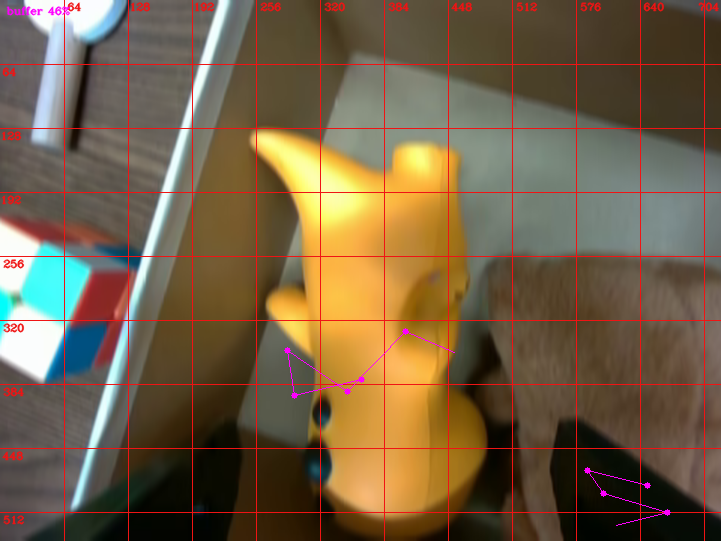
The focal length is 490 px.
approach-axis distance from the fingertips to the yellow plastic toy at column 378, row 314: 6 cm.
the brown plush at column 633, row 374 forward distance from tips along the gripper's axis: 3 cm.
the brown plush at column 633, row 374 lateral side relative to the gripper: Right.
